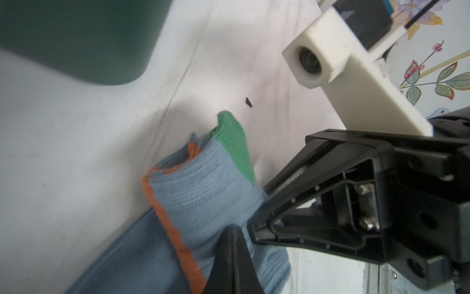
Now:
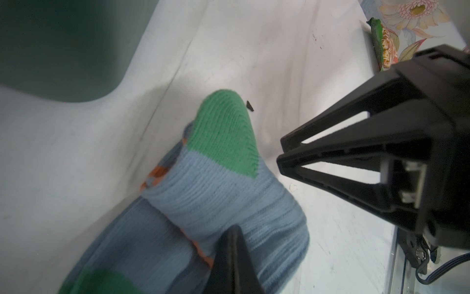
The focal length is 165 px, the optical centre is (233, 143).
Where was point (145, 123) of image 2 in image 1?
[163, 110]
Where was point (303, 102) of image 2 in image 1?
[291, 102]
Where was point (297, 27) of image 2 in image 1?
[282, 40]
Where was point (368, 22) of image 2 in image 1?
hidden
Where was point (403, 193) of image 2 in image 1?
moved
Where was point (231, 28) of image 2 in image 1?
[230, 35]
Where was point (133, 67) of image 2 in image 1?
[151, 60]
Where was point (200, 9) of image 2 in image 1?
[205, 17]
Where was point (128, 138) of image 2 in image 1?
[149, 121]
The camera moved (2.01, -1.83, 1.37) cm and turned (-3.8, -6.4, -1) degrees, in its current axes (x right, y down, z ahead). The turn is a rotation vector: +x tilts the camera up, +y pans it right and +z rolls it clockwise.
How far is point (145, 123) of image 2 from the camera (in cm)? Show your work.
Match in image 1: (163, 110)
Lens distortion: small
With the camera's turn undone = (163, 110) rotated by (3.8, 6.4, 1) degrees = (184, 99)
Parallax in x = 184 - 145 = 39 px
Pixels from centre = 184 - 233 = -49 px
Depth = (focal length * move right - pixels from centre * move ahead) / parallax = (165 * 2.01 - (-49) * 1.37) / 39 = (331.65 - (-67.13)) / 39 = 398.78 / 39 = 10.2 cm
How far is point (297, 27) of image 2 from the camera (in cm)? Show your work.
Match in image 1: (282, 40)
Lens distortion: small, but non-square pixels can throw off triangulation
Estimated depth ≈ 21.7 cm
